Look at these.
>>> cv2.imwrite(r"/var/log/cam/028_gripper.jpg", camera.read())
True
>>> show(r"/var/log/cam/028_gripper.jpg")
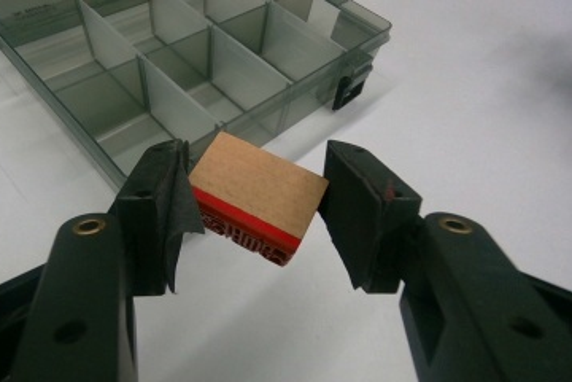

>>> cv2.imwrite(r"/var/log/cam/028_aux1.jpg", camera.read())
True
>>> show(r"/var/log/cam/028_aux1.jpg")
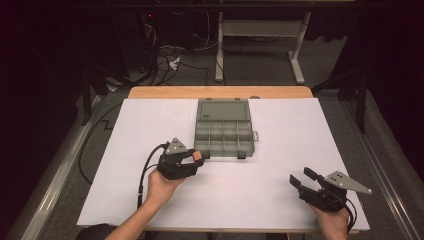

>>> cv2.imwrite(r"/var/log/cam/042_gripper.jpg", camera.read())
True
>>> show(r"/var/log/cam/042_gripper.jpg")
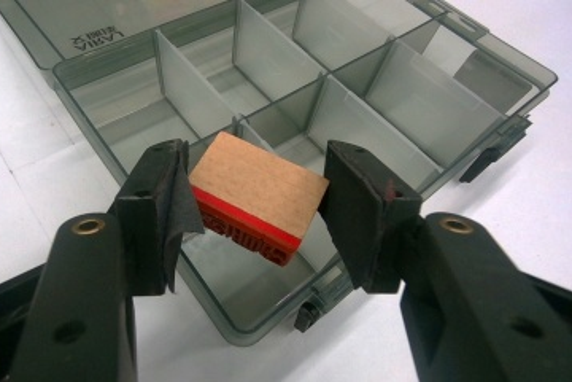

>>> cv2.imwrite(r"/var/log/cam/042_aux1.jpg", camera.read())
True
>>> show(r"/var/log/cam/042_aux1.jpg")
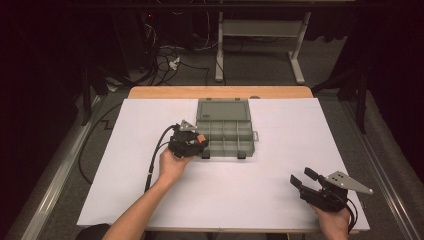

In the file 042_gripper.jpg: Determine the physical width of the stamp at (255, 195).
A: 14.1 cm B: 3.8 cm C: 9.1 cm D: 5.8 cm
B
